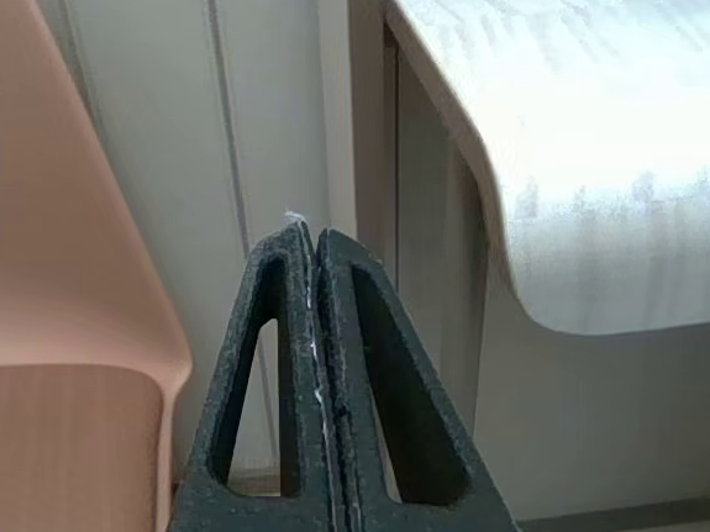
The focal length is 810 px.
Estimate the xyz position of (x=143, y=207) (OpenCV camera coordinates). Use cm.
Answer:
(-19.4, -5.3, 71.2)

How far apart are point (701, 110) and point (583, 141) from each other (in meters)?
0.04

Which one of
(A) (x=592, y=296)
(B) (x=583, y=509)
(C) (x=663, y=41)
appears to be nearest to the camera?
(A) (x=592, y=296)

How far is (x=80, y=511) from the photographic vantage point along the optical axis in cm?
46.8

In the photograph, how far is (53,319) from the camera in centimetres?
57.9

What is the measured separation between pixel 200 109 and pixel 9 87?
0.18 metres

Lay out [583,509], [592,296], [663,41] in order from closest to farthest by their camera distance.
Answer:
[592,296] → [663,41] → [583,509]

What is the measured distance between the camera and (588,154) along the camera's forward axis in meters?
0.26

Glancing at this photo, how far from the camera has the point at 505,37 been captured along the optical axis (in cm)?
32.1

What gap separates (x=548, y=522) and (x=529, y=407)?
17.9 cm

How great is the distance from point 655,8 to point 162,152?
0.44 metres

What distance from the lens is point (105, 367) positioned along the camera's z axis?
58.2cm

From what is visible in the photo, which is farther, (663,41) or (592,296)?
(663,41)

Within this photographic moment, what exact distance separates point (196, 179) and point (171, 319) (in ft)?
0.55

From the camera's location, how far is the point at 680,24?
33.0 centimetres

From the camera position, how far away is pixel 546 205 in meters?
0.26

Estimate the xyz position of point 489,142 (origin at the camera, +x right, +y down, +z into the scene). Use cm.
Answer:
(4.0, -3.9, 26.1)

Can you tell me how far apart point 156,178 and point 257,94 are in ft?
0.40

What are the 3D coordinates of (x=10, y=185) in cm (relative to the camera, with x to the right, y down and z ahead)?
(-24.1, -5.6, 53.3)

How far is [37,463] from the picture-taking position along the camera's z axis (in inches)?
19.44

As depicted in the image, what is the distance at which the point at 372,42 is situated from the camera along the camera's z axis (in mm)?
393
